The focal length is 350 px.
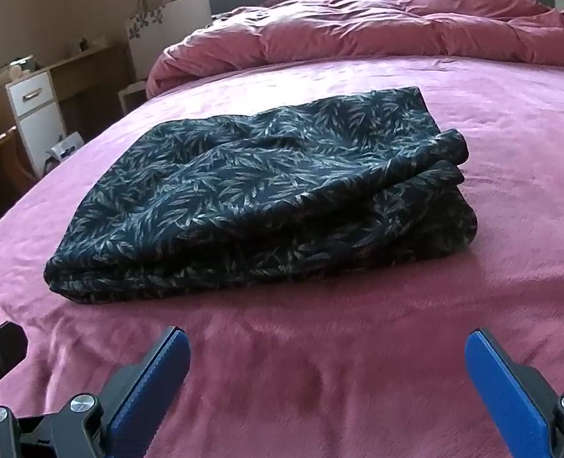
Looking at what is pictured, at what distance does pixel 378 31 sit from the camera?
92.6 centimetres

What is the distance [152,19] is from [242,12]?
82.1 centimetres

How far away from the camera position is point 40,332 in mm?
214

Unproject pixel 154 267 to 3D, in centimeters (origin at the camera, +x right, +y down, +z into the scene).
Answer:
(-8.1, 2.4, 21.1)

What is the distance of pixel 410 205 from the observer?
0.19 m

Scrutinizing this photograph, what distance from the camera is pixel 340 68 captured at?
81.9cm

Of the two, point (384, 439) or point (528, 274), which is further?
point (528, 274)

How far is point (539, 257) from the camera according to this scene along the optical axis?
187mm

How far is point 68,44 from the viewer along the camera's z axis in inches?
79.44

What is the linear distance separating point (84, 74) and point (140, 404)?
8.082 feet

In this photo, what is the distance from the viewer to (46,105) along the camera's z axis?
1.49 m

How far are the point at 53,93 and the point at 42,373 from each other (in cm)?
194.4

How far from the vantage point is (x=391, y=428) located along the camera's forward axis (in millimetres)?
128

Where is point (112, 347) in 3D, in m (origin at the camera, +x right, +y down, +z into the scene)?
(-0.110, 0.073, 0.197)

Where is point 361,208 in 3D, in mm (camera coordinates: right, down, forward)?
(44, -12, 195)

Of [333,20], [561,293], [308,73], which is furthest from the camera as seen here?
[333,20]

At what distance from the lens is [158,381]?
8.8 centimetres

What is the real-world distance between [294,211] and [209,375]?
9.8 cm

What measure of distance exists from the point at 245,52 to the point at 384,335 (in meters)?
1.07

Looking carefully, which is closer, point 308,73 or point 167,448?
point 167,448

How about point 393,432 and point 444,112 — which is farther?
point 444,112

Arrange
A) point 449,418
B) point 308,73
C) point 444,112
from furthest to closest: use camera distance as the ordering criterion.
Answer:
1. point 308,73
2. point 444,112
3. point 449,418

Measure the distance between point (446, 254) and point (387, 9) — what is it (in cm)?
122.3
